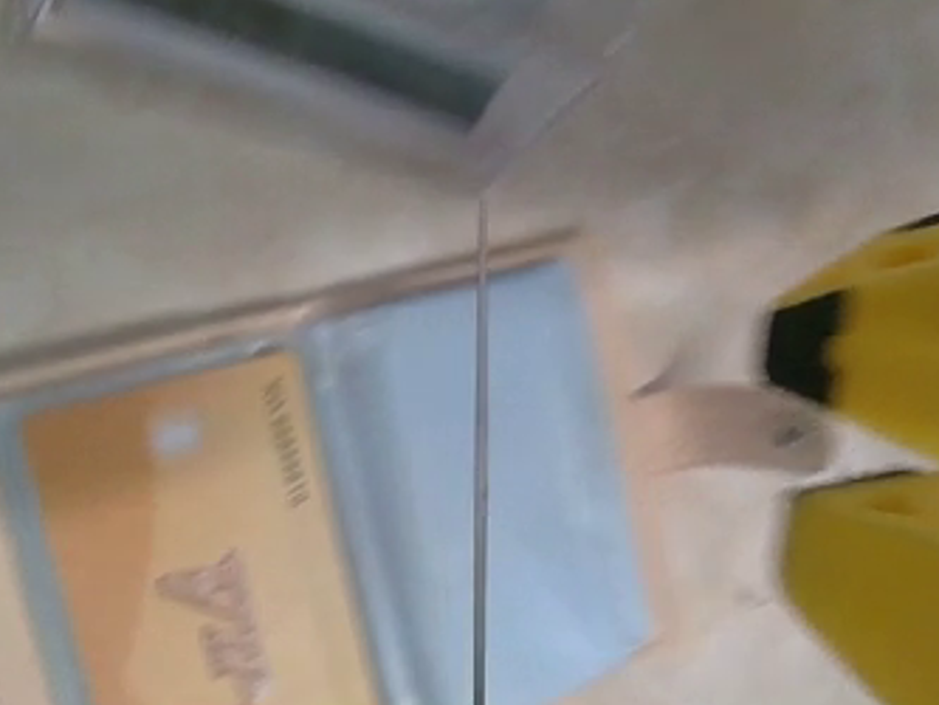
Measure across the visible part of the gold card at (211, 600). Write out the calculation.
True size: about 5.4 cm
Opposite edges: (70, 637), (346, 566)
Apparent size = sqrt((346 - 70)^2 + (637 - 566)^2) = 285 px
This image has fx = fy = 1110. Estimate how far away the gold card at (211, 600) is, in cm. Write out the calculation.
Depth = focal length * true size / apparent size = 1110 * 5.4 / 285 = 21.0 cm
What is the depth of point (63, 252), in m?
0.204
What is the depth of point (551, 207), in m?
0.267
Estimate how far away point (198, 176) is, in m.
0.218
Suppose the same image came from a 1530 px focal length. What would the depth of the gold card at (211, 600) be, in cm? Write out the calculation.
Depth = focal length * true size / apparent size = 1530 * 5.4 / 285 = 29.0 cm
